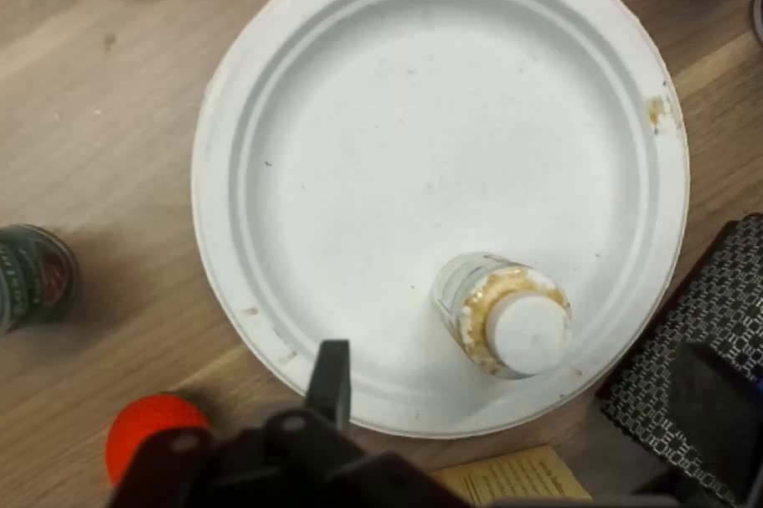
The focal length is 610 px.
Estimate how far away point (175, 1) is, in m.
0.267
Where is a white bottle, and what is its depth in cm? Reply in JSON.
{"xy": [500, 301], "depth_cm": 19.8}
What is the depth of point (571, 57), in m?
0.271
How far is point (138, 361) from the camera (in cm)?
28.7
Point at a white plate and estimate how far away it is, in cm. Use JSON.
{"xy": [440, 113], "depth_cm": 27.8}
